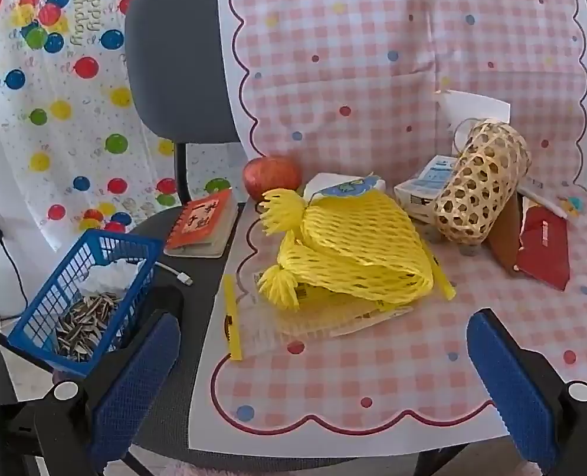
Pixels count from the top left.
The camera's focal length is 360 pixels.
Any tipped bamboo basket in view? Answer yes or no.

Yes.

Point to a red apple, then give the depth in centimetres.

(271, 174), 48.9 centimeters

